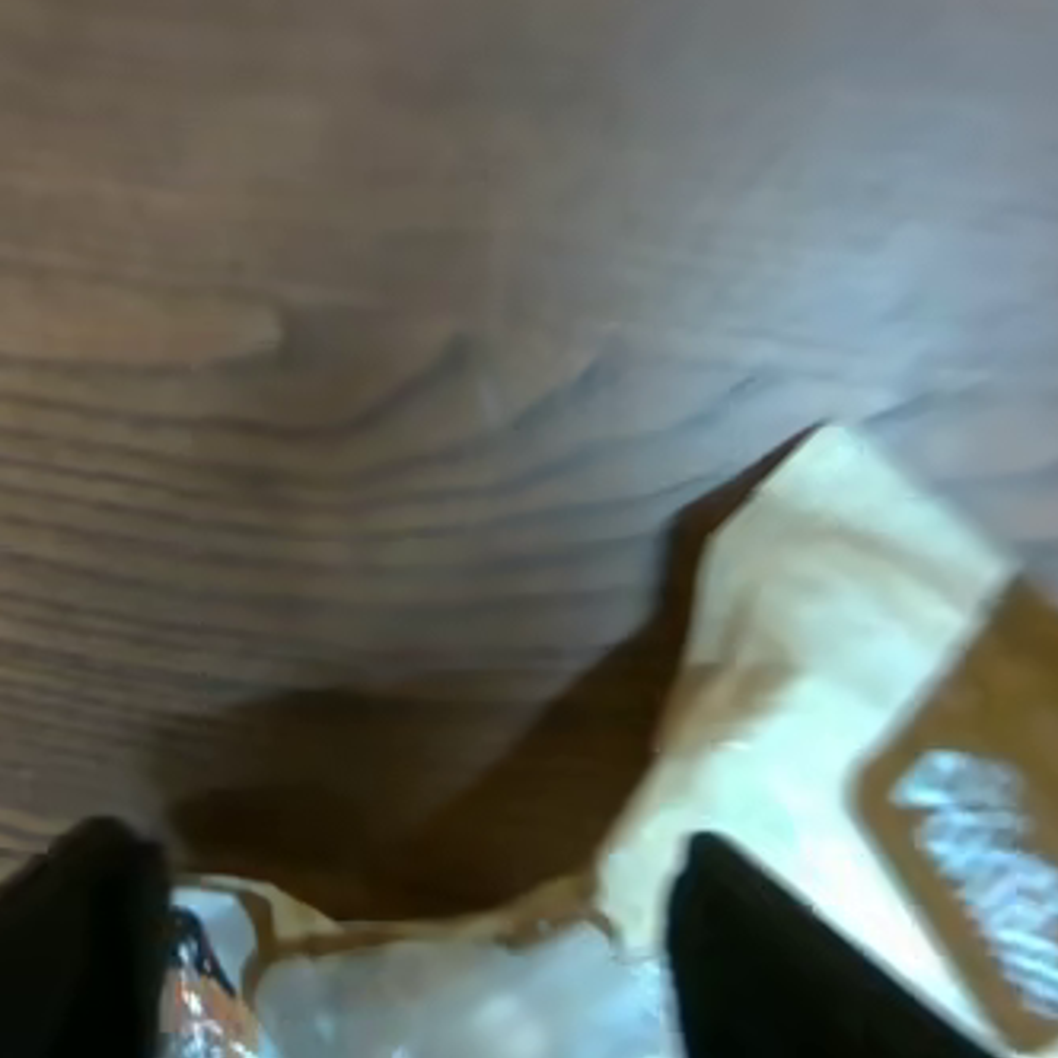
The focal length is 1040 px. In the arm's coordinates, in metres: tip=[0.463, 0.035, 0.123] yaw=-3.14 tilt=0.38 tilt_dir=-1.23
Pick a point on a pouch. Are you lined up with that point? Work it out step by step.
Pouch: pixel (979, 769)
Spot straight below the gripper: (484, 614)
Gap right in the picture: about 0.086 m
Gap up in the picture: about -0.015 m
Picture right, in the arm's axes = (cos(yaw), sin(yaw)) = (cos(-3.14), sin(-3.14)) = (-1.000, -0.002)
Picture up, in the arm's axes = (-sin(yaw), cos(yaw)) = (0.002, -1.000)
Move = gap right * picture right + gap up * picture up = 0.086 * (-1.000, -0.002) + (-0.015) * (0.002, -1.000) = (-0.086, 0.015) m
Goal = tip + move = (0.463, 0.035) + (-0.086, 0.015) = (0.377, 0.050) m
Length of the move = sqrt((-0.086)^2 + 0.015^2) = 0.087 m
Lined up (within 0.02 m)? 0.087 >= 0.02, so no
